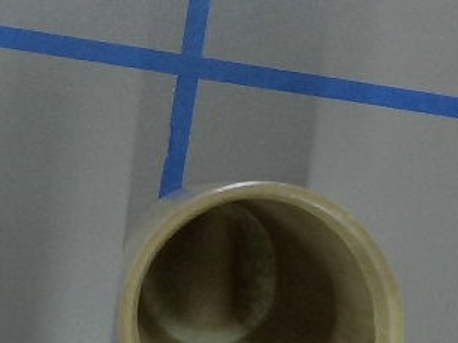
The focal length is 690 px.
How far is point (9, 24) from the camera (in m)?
0.33
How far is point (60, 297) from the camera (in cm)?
32.2
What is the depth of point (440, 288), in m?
0.33
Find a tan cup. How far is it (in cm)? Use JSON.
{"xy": [262, 321], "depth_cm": 31.2}
